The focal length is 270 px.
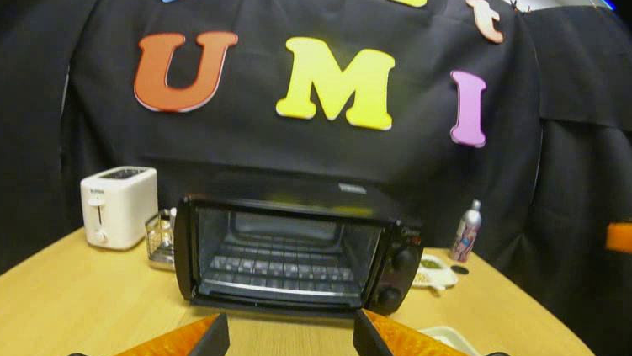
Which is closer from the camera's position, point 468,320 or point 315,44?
point 468,320

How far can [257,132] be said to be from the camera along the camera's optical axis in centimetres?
71.8

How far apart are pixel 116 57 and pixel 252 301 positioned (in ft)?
2.793

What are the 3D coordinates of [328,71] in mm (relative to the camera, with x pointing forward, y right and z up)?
(738, 42, 359)

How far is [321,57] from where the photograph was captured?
72.9 cm

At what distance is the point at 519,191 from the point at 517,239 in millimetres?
243

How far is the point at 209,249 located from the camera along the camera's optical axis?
1.206 ft

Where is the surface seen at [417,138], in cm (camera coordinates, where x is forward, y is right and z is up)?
(79.4, 31.9, 14.5)

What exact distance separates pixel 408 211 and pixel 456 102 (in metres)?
0.456

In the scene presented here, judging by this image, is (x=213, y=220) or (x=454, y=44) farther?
(x=454, y=44)

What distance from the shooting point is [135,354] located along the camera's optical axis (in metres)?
0.070

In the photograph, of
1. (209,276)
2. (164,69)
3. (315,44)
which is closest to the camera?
(209,276)

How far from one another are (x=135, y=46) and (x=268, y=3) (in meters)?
0.433

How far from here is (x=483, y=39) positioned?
2.525 ft

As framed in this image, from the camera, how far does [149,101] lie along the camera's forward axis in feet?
2.080

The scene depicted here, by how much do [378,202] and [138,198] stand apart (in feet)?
1.522

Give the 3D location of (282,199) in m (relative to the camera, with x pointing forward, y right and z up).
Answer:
(0.341, -0.043, -0.032)

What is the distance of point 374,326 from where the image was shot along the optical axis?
117 millimetres

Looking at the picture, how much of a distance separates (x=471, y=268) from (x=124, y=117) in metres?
1.104

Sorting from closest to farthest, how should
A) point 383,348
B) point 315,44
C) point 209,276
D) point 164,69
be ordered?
point 383,348 → point 209,276 → point 164,69 → point 315,44

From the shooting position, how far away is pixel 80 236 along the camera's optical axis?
413mm

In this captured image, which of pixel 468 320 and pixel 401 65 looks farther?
pixel 401 65

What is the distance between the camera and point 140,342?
220 mm
